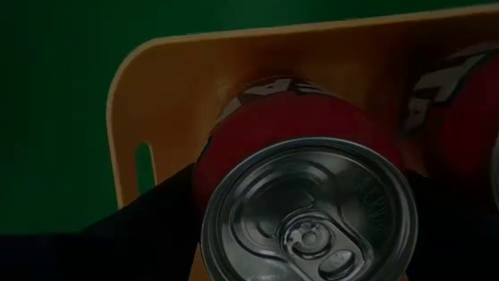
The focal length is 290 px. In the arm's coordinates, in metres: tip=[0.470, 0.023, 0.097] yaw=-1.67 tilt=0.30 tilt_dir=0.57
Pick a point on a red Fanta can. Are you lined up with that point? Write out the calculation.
Red Fanta can: at (307, 223)
Spot straight below the gripper: (287, 174)
Offset right in the image ≈ 0.008 m
Offset up in the image ≈ -0.001 m
Image right, in the arm's axes = (cos(yaw), sin(yaw)) = (cos(-1.67), sin(-1.67)) = (-0.099, -0.995)
Image up, in the arm's axes = (-sin(yaw), cos(yaw)) = (0.995, -0.099)
Move = offset right × image right + offset up × image up = 0.008 × (-0.099, -0.995) + (-0.001) × (0.995, -0.099) = (-0.002, -0.008) m
New position = tip + move = (0.470, 0.023) + (-0.002, -0.008) = (0.468, 0.015) m
Distance to move = √((-0.002)² + (-0.008)²) = 0.008 m
Lined up (within 0.02 m)? 0.008 < 0.02, so yes
